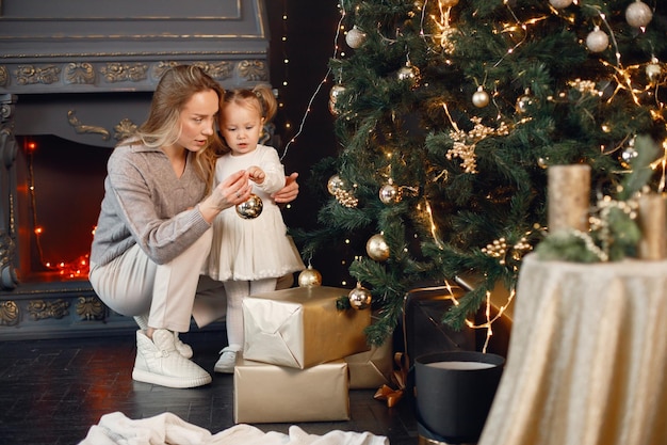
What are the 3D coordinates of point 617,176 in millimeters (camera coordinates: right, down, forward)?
(700, -113, 2119)

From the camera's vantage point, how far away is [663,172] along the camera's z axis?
210 centimetres

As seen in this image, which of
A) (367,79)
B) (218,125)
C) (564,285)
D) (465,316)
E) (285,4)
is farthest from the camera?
(285,4)

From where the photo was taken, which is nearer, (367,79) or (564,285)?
(564,285)

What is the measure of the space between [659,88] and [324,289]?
42.8 inches

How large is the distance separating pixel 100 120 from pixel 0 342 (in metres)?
0.96

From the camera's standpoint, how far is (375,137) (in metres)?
2.65

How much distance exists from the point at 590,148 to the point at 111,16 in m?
2.07

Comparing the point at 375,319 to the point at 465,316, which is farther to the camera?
the point at 375,319

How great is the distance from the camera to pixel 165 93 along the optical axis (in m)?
2.86

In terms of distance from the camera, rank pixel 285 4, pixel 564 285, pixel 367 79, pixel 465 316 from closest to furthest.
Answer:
pixel 564 285 → pixel 465 316 → pixel 367 79 → pixel 285 4

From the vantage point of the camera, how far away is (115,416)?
2.28 metres

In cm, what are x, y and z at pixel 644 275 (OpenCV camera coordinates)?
(44, 7, 121)

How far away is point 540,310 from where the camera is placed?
127 cm

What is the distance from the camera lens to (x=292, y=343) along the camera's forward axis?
2293mm

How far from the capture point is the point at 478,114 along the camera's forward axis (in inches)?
94.1

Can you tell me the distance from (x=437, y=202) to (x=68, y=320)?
176 cm

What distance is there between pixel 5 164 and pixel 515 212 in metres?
2.15

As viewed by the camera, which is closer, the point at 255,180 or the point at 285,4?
the point at 255,180

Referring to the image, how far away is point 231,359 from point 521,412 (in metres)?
1.74

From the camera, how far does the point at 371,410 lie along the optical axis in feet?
7.93

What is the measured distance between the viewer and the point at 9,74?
331 centimetres

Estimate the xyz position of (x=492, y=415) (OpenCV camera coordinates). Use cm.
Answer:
(25, 30, 136)
